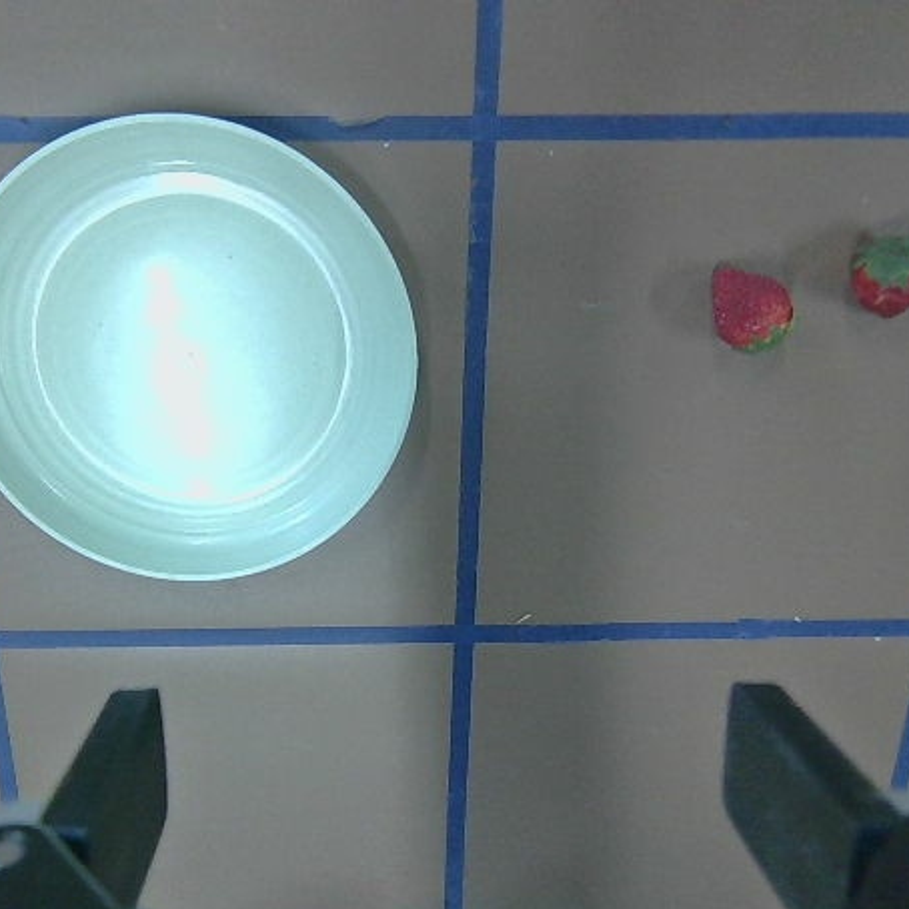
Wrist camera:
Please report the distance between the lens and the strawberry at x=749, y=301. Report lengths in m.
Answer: 0.388 m, roughly.
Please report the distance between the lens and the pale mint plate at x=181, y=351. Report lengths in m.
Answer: 0.408 m, roughly.
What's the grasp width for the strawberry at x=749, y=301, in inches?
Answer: It's about 1.3 in across.
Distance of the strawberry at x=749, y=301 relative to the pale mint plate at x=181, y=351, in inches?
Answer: Somewhere around 9.5 in.
